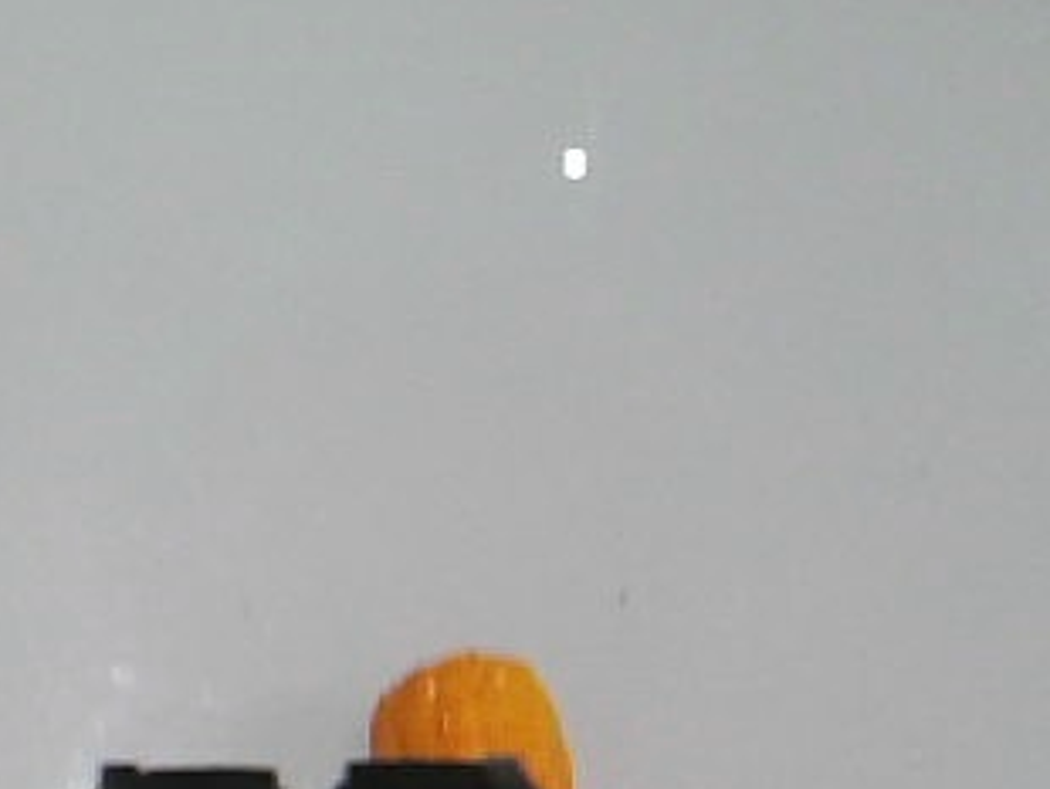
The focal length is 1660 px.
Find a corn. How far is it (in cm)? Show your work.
Pixel: (469, 719)
Opposite edges: (392, 689), (574, 752)
Size in pixels = sqrt((574 - 392)^2 + (752 - 689)^2) = 193 px
Actual size: about 4.2 cm
Distance = focal length * actual size / size in pixels = 1660 * 4.2 / 193 = 36.1 cm
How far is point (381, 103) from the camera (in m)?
0.602
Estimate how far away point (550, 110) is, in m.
0.589
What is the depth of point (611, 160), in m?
0.566
